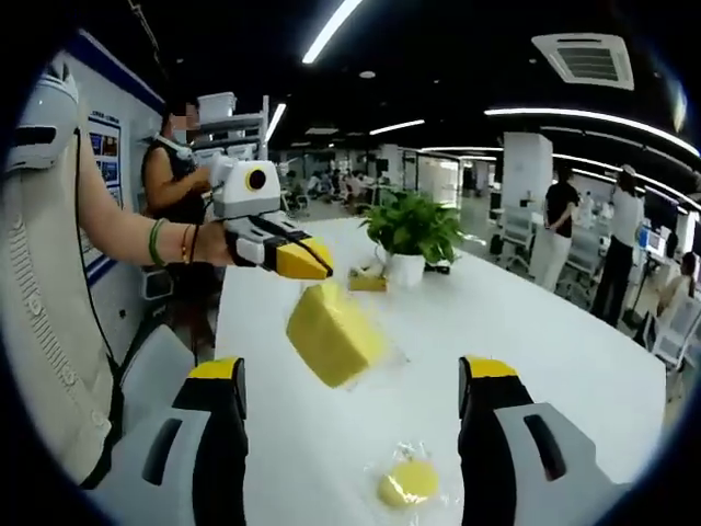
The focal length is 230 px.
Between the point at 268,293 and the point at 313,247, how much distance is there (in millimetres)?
643

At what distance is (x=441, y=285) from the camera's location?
83.0 cm

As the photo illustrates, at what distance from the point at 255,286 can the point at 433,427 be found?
2.483ft

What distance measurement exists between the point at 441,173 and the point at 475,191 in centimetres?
101.1

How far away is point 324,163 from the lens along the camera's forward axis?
5.95 metres

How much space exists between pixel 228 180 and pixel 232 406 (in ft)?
0.73

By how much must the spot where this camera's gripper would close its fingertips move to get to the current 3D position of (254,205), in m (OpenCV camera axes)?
(-0.123, -0.117, 0.115)

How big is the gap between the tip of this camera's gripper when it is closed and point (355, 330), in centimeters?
5.8

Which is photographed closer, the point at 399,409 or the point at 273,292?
the point at 399,409

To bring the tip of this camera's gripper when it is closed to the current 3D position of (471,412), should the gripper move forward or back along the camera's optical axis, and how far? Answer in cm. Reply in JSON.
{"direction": "back", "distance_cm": 6.4}

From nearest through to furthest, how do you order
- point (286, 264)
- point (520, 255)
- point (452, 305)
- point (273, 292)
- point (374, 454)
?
point (286, 264) → point (374, 454) → point (452, 305) → point (273, 292) → point (520, 255)

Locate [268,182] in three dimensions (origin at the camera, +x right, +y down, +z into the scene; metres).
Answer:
(-0.097, -0.089, 0.246)

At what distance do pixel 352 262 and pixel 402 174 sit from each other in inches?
224.64

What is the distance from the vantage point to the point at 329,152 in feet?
19.32

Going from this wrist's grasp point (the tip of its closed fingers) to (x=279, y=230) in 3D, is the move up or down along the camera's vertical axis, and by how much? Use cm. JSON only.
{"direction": "up", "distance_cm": 8.6}

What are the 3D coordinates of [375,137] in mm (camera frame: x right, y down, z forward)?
(626, -3366, 5750)

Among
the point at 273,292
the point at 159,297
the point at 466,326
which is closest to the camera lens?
the point at 466,326

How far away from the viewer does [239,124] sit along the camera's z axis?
1.90m

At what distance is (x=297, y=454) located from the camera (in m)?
0.27

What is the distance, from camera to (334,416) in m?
0.35

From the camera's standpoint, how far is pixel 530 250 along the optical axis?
2.54m

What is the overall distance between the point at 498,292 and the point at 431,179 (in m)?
5.61

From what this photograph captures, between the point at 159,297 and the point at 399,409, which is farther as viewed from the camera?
the point at 159,297

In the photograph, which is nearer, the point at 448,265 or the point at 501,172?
the point at 448,265

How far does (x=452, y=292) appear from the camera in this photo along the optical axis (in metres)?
0.79

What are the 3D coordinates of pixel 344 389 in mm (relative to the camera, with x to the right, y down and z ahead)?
(-16, 264, 416)

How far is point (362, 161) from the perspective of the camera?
19.739 ft
